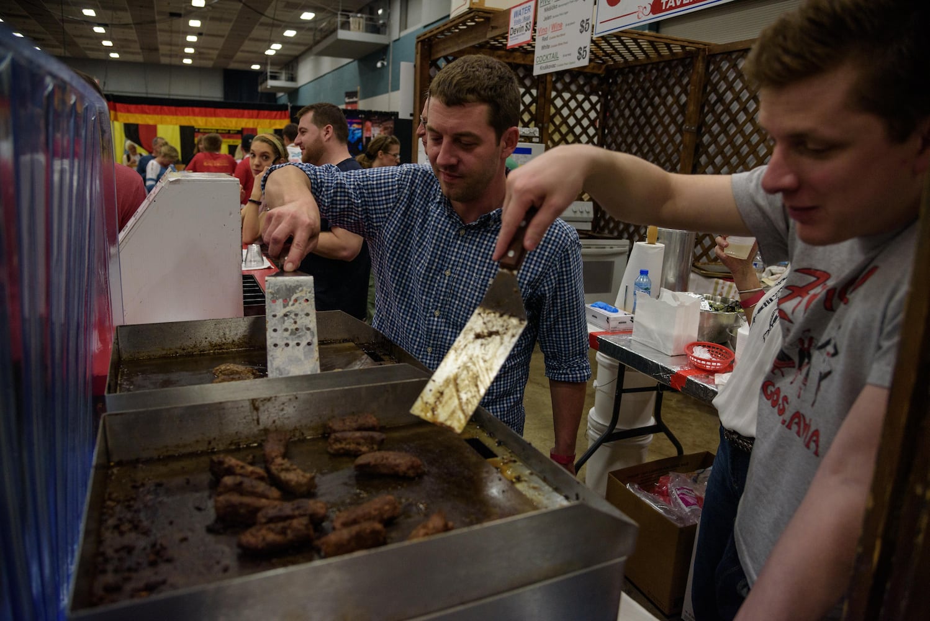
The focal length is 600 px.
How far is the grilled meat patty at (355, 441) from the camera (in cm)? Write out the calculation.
Edge pixels: (327, 441), (383, 441)
Real span ≈ 10.5 cm
Span in the image = 383 − 327 = 56 px
Distance from the camera = focal length × real span ÷ span in the image = 600 × 10.5 ÷ 56 = 112.5 cm
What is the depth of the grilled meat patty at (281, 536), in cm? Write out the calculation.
Edge pixels: (237, 544), (314, 531)
Real span ≈ 11.0 cm
Span in the image = √((314 − 237)² + (544 − 531)²) = 78 px
Distance from the camera = focal length × real span ÷ span in the image = 600 × 11.0 ÷ 78 = 84.6 cm
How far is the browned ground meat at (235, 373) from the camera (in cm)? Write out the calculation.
Edge pixels: (213, 375), (263, 370)
Real span ≈ 12.2 cm
Span in the image = √((263 − 213)² + (375 − 370)²) = 50 px
Distance from the camera = focal length × real span ÷ span in the image = 600 × 12.2 ÷ 50 = 146.4 cm
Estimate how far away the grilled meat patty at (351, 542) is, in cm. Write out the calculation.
Edge pixels: (317, 548), (386, 530)
Real span ≈ 10.0 cm
Span in the image = √((386 − 317)² + (548 − 530)²) = 71 px
Distance from the camera = focal length × real span ÷ span in the image = 600 × 10.0 ÷ 71 = 84.5 cm
